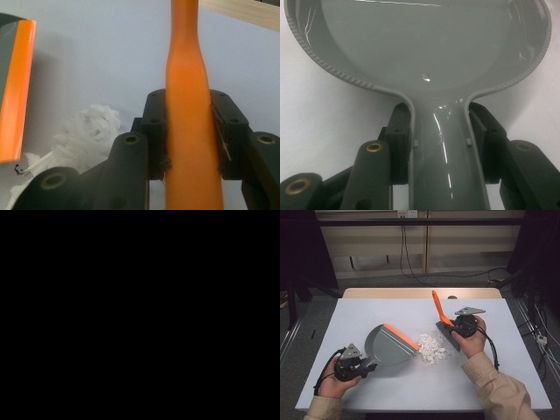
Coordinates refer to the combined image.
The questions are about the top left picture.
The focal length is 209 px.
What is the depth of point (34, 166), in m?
0.180
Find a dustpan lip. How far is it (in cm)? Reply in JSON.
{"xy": [12, 90], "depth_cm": 18.5}
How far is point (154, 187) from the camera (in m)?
0.165
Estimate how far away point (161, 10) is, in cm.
32.2
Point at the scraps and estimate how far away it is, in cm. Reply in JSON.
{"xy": [84, 133], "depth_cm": 19.5}
